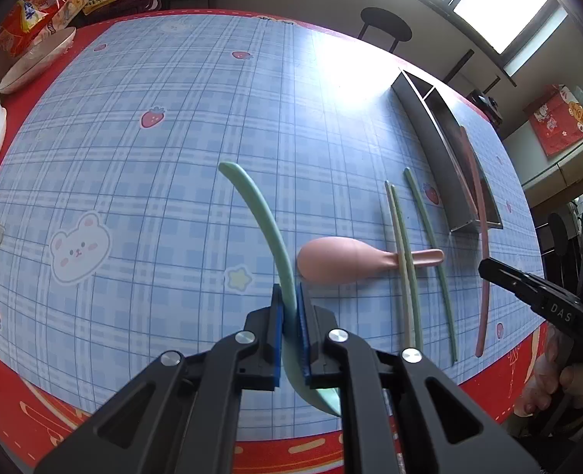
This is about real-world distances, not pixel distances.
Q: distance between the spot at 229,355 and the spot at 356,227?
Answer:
16.6 centimeters
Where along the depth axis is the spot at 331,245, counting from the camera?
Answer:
17.5 centimeters
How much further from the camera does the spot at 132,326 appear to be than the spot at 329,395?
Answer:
2.2 centimeters
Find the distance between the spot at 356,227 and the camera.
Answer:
20.6 centimeters
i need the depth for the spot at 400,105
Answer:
31.2 centimeters
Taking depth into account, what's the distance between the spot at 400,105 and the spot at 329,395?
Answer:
39.4 centimeters
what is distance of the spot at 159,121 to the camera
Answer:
18.7 centimeters
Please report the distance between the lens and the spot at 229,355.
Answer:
6.8 centimeters
